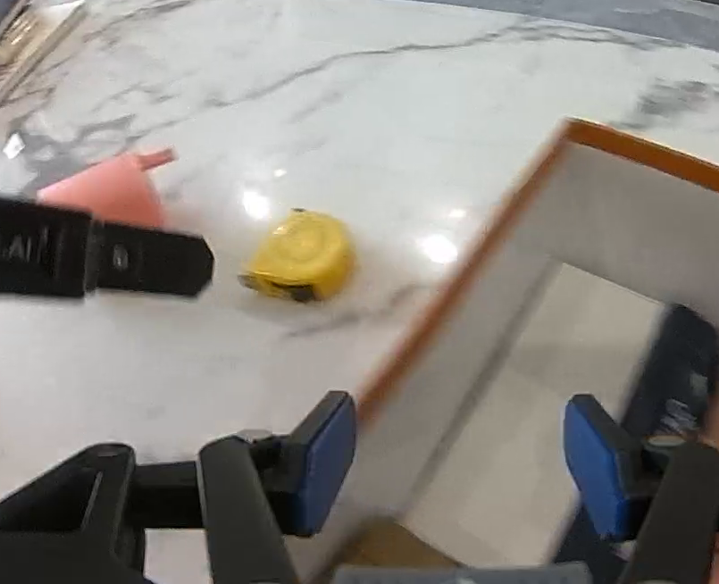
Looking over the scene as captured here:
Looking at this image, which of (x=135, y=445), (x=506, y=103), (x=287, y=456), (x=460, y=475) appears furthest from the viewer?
(x=506, y=103)

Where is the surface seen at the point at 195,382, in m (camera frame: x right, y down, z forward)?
(-0.090, 0.049, 0.356)

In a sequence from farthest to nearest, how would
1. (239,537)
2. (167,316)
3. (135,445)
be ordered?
(167,316) → (135,445) → (239,537)

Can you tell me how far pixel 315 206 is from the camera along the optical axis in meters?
0.422

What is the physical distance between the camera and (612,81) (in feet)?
1.496

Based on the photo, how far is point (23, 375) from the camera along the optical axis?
0.378 meters

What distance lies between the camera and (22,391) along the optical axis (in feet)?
1.217

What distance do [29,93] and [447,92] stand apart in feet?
1.368

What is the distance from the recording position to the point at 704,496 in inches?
2.92

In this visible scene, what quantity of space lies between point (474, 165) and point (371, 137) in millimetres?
78

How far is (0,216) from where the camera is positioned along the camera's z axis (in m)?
0.117

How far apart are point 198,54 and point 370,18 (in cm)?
15.8

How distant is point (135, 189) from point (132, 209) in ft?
0.039

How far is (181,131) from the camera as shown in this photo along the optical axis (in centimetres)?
49.6

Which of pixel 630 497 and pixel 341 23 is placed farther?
pixel 341 23

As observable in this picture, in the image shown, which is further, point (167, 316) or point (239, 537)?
point (167, 316)

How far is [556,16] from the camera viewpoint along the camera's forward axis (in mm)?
1259

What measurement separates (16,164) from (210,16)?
239mm

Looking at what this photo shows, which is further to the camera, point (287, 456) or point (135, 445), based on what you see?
point (135, 445)

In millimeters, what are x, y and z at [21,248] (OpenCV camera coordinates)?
(-68, -8, 122)

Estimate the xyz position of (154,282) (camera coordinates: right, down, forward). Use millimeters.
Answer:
(-54, -2, 171)

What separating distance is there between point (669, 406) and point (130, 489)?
24.1 centimetres

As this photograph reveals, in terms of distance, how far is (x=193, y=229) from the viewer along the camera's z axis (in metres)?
0.428
